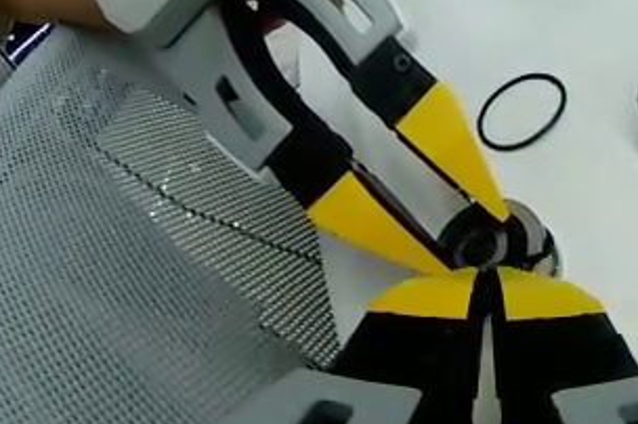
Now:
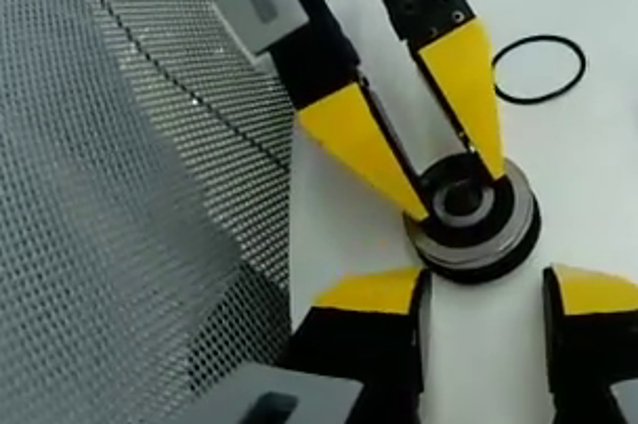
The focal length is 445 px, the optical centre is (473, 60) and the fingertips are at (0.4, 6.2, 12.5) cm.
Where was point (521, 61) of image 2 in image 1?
[506, 108]
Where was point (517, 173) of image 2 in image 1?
[524, 210]
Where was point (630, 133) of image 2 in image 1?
[622, 144]
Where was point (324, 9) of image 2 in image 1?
[307, 113]
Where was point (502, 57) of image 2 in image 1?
[488, 109]
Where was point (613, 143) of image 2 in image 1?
[608, 159]
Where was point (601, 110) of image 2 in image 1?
[590, 131]
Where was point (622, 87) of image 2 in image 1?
[604, 103]
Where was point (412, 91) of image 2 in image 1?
[415, 164]
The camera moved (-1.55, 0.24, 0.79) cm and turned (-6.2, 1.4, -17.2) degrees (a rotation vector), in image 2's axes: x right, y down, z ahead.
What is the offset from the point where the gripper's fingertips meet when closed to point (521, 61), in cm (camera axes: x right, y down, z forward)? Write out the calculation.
In image 1: (506, 108)
Lens distortion: small
Without the rotation = (506, 108) rotated by (6.2, -1.4, 17.2) degrees = (487, 66)
Shift in x = 487 - 521 = -34 px
Pixels from centre = 487 - 473 = 14 px
Depth = (focal length * move right - pixels from centre * move ahead) / shift = (445 * (-1.55) - 14 * 0.79) / (-34) = (-689.75 - 11.06) / (-34) = -700.81 / (-34) = 20.6 cm
Right of the camera = (x - centre x) * depth / focal length = (521 - 473) * 20.6 / 445 = 2.2 cm
Down from the camera = (y - centre y) * depth / focal length = (61 - 60) * 20.6 / 445 = 0.0 cm
From the fingertips = (right, down, depth) - fingertips = (2.2, 0.0, 20.6) - (0.4, 6.2, 12.5) = (1.8, -6.2, 8.1) cm
Between the fingers? no
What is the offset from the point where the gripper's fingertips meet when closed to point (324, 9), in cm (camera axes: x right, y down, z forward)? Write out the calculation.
In image 1: (307, 113)
Lens distortion: too large to triangulate
Depth ≈ 13.1 cm
Right of the camera ≈ -4.6 cm
Down from the camera ≈ -1.6 cm
From the fingertips = (right, down, depth) - fingertips = (-4.6, -1.6, 13.1) - (0.4, 6.2, 12.5) = (-5.0, -7.8, 0.6) cm
Between the fingers? no
